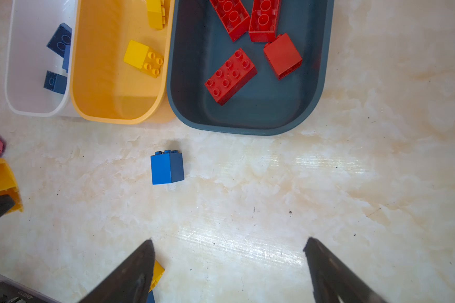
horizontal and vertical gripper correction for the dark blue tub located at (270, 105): Right: 5.4 cm, up: 3.3 cm.
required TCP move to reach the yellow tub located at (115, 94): Left: 19.4 cm, up: 3.1 cm, forward: 24.9 cm.
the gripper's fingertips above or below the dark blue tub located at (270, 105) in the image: Below.
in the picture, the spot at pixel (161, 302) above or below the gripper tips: Below.
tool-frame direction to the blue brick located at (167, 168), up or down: Down.
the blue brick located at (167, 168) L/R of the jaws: Left.
